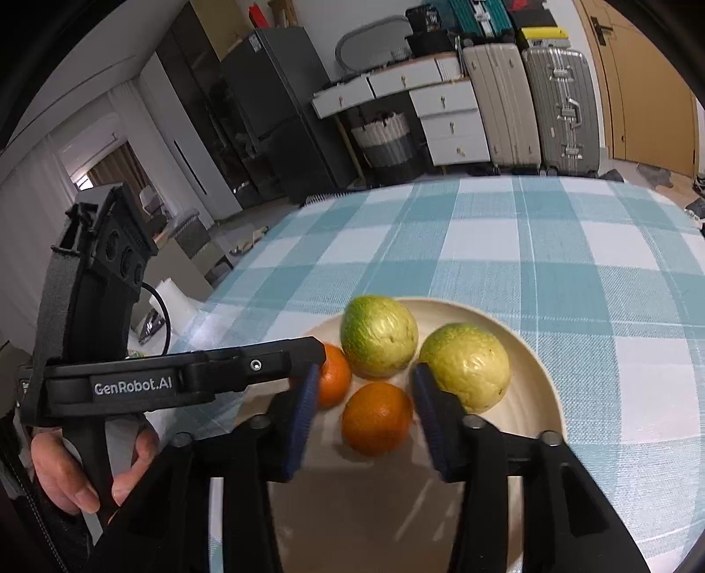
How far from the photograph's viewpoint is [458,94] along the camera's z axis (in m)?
1.11

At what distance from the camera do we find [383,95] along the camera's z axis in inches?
48.76

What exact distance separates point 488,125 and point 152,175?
3.44 m

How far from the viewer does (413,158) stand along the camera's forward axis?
1614 millimetres

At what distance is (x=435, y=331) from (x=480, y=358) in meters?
0.03

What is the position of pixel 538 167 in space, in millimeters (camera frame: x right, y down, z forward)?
(1064, -846, 1258)

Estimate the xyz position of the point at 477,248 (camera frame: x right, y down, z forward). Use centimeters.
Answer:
(10.9, -5.5, 24.3)

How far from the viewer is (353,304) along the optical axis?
17.2 centimetres

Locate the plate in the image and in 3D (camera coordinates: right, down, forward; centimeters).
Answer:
(536, 375), at (9.0, 3.7, 12.0)

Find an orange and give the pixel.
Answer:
[377,419]

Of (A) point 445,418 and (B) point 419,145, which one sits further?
(B) point 419,145

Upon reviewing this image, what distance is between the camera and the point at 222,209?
2.84 metres

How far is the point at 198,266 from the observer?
141.9cm

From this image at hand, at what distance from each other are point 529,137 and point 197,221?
2116 mm

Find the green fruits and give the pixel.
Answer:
(379, 337)

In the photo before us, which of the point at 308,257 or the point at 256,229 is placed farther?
the point at 256,229

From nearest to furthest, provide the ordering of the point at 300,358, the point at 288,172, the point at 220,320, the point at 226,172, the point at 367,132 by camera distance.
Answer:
the point at 300,358, the point at 220,320, the point at 367,132, the point at 288,172, the point at 226,172

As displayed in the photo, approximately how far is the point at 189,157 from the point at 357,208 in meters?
3.15

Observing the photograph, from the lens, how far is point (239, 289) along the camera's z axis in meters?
0.37

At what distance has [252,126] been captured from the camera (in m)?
1.63
